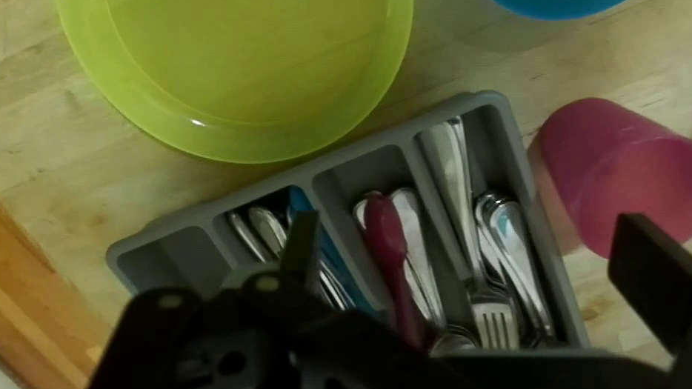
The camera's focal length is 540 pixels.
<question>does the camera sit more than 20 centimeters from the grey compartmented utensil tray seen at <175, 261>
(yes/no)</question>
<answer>Yes.</answer>
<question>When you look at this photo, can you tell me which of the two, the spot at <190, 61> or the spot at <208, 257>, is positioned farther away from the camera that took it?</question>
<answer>The spot at <208, 257>.</answer>
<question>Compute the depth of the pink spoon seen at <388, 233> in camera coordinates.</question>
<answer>35.2 centimeters.</answer>
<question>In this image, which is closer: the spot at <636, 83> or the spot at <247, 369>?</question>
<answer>The spot at <247, 369>.</answer>
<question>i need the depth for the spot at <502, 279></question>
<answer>39.3 centimeters.</answer>
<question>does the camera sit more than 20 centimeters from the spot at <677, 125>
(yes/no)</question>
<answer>Yes.</answer>
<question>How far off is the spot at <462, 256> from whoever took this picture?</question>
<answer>35.2 centimeters.</answer>
